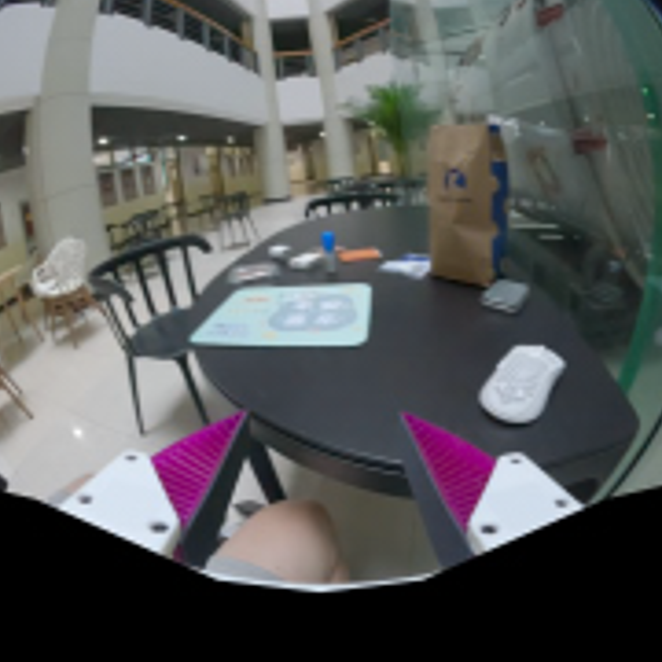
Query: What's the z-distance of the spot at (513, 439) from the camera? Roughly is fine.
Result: 233mm.
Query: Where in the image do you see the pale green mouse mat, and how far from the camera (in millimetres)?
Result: (285, 318), 495mm
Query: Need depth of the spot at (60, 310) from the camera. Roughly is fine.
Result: I'd estimate 2154mm.
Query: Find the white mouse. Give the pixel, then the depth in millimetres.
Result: (524, 380), 258mm
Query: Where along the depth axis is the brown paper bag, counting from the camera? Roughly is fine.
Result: Estimated at 476mm.
